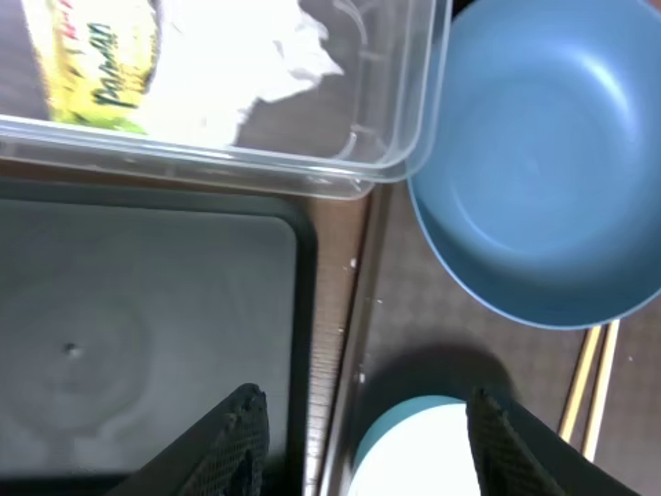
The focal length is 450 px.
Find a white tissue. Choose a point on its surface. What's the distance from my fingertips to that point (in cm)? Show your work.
Where the fingertips would meet: at (359, 406), depth ≈ 9.5 cm
White tissue: at (243, 55), depth ≈ 24.4 cm
Forward = object depth - fingertip depth = 24.4 - 9.5 = 14.9 cm
Right of the fingertips ≈ -6.5 cm
Down from the fingertips ≈ -13.9 cm
Total distance = √(forward² + right² + down²) = √(14.9² + (-6.5)² + (-13.9)²) = 21.4 cm
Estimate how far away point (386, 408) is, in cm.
29.1
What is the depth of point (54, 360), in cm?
25.1
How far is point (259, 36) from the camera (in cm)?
24.3
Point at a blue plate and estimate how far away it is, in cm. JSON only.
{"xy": [563, 183], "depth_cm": 30.7}
